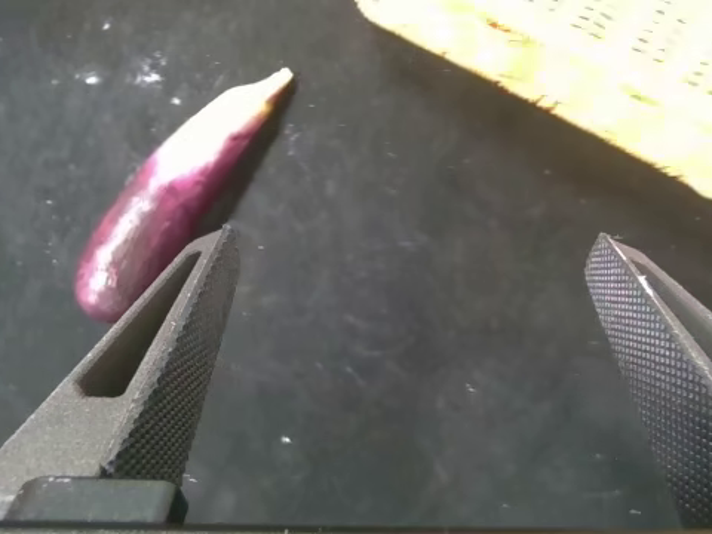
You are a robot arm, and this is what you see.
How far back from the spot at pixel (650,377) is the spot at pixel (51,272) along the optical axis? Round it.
22 centimeters
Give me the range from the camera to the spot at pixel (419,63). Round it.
26 centimeters
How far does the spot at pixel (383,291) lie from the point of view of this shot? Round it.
26 centimeters
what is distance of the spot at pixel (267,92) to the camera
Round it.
27 centimeters
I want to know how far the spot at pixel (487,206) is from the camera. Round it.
25 centimeters
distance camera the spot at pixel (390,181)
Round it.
26 centimeters
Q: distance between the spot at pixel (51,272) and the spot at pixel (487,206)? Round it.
28 centimeters
